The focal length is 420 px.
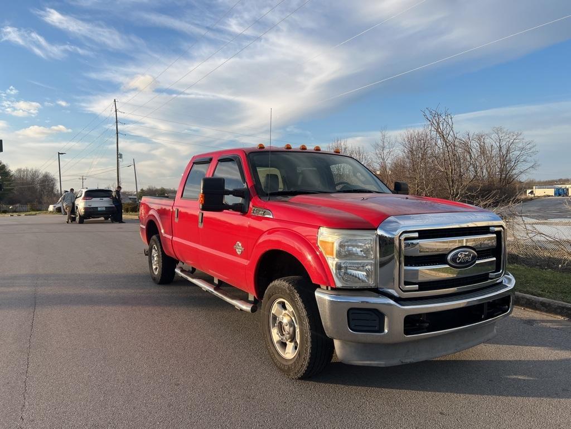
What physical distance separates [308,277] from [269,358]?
91cm

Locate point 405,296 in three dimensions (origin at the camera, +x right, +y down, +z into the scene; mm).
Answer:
(860, 584, 2990)

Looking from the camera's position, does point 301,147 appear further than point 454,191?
No

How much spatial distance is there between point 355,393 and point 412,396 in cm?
42

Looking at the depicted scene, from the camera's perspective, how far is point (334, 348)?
3.20 meters

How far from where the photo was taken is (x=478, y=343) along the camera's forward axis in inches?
134

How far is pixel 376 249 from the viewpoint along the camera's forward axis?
295 centimetres

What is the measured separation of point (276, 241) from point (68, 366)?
212 cm

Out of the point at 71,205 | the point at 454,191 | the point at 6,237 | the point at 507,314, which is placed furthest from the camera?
the point at 71,205

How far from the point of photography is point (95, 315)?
508 cm

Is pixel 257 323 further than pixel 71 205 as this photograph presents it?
No

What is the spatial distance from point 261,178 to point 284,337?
160 cm

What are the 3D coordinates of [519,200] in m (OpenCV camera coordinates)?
(4.88, -0.30, 8.72)

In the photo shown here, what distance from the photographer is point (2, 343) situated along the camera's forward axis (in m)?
4.16

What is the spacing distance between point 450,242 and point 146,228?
5.31m

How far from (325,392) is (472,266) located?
1489mm

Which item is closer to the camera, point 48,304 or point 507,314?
point 507,314

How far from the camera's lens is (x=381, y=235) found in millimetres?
2932

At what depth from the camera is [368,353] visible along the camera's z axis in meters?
3.04

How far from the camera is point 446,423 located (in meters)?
2.76

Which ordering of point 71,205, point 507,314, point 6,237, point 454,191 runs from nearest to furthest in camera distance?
point 507,314
point 454,191
point 6,237
point 71,205

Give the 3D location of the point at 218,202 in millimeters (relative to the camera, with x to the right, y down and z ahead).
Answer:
(-608, -109, 3812)

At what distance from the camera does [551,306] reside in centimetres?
502
